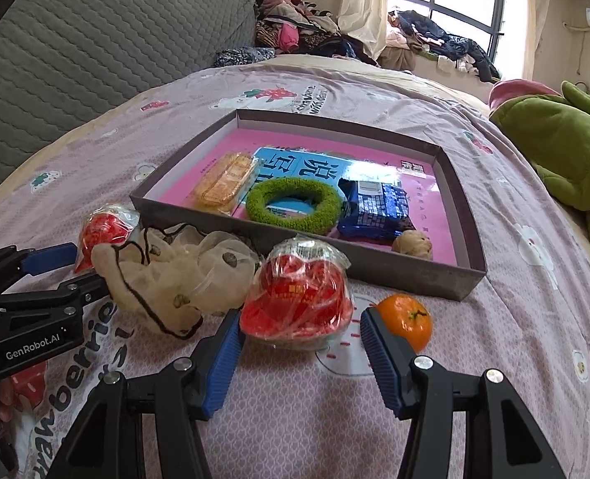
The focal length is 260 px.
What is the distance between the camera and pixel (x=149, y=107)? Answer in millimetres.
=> approximately 446 mm
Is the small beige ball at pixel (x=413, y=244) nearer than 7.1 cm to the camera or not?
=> no
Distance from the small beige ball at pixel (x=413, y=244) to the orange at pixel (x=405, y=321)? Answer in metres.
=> approximately 0.060 m
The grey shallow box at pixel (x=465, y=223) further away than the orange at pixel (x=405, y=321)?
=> yes
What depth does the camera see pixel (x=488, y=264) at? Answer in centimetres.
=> approximately 18.5 cm
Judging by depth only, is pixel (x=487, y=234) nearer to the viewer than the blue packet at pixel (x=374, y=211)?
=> no
